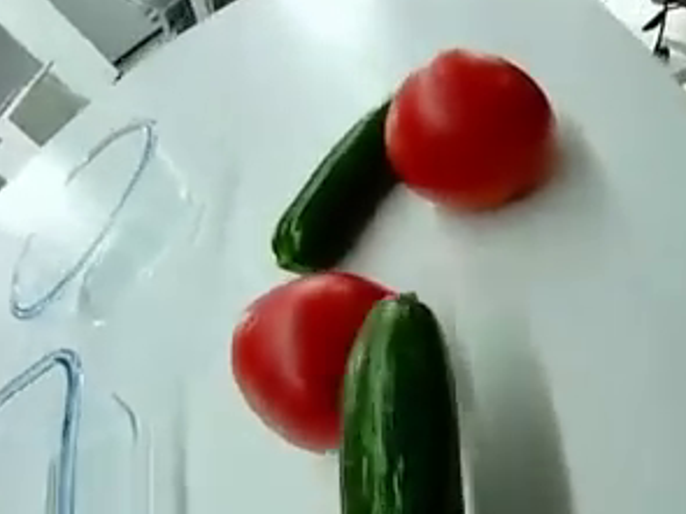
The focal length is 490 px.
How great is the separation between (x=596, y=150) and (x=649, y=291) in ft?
0.282

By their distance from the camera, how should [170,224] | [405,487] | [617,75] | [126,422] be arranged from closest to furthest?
[405,487]
[617,75]
[126,422]
[170,224]

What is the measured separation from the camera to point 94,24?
409.2cm

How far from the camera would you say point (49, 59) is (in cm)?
320.1

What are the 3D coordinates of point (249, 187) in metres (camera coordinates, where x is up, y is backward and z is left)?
(0.050, -0.336, 0.064)

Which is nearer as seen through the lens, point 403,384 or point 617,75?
point 403,384

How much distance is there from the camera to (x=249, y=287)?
0.278m

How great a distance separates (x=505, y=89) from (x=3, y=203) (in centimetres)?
100.4

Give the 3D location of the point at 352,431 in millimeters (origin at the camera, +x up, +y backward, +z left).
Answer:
(-44, -120, -2)

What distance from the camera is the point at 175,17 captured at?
7.173 ft

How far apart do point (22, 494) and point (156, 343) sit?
18.6 centimetres

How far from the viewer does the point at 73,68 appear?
342.2 centimetres

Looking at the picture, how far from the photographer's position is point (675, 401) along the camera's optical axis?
141mm

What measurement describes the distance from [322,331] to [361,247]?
0.094 m

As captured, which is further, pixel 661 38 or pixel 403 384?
pixel 661 38

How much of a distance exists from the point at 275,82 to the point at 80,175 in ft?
0.613

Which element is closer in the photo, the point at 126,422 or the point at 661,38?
the point at 126,422

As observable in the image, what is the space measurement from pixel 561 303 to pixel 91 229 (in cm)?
37.8

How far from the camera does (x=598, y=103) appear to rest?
23.9cm

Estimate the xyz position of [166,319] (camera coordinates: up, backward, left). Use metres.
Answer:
(-0.036, -0.302, 0.114)

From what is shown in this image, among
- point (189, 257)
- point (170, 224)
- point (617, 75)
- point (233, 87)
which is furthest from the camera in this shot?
point (233, 87)

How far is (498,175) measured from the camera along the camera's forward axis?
198 millimetres

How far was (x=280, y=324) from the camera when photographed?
0.550 feet
